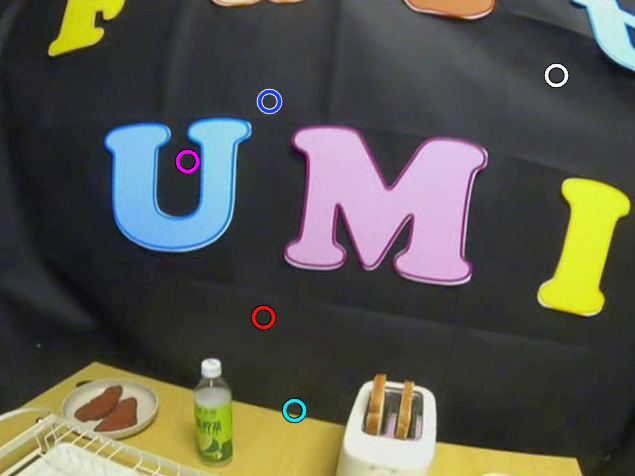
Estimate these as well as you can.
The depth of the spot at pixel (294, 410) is 84.4 centimeters.
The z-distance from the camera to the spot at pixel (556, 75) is 67.4 centimeters.
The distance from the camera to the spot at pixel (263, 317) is 83.0 centimeters.
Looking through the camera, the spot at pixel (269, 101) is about 76.9 centimeters away.
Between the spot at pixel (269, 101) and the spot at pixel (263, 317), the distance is 49.1 centimeters.
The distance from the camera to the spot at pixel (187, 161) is 80.9 centimeters.
